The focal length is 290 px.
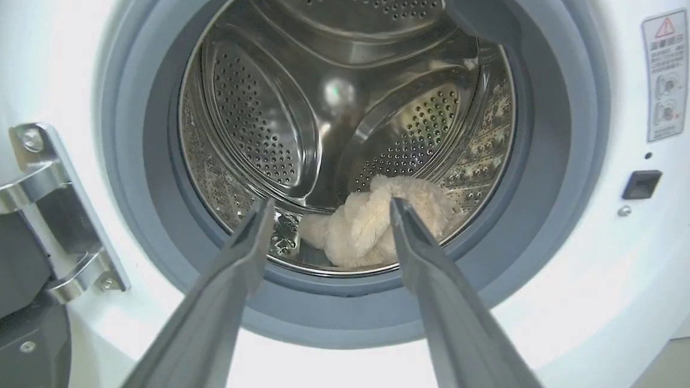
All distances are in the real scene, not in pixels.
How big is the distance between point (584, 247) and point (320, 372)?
27.3 centimetres

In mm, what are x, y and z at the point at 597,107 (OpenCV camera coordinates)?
(157, -53, 178)

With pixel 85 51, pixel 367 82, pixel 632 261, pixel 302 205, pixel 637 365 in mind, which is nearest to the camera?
pixel 85 51

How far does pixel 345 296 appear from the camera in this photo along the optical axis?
32.5 cm

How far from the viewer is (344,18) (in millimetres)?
493

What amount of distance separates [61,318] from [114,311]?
0.048 m

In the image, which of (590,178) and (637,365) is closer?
(590,178)

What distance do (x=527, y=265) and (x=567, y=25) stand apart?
17.3cm

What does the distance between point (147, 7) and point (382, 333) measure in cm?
29.9

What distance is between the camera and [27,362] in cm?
17.5

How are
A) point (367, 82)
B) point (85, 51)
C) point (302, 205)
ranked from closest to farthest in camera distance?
point (85, 51) → point (367, 82) → point (302, 205)

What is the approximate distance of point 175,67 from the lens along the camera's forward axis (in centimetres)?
18.7

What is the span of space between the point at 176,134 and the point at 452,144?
1.647 ft

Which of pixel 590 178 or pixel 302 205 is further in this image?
pixel 302 205

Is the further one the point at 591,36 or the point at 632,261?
the point at 632,261

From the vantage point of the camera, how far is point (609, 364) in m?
0.282

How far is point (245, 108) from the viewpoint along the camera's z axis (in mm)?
533

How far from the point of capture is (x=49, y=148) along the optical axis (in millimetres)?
174

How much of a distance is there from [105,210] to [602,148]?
1.142ft

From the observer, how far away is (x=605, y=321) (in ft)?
0.815

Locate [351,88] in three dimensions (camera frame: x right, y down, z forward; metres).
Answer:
(0.012, -0.200, 0.549)

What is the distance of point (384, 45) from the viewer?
1.687ft

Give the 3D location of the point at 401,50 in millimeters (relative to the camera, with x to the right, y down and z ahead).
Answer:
(100, -258, 521)
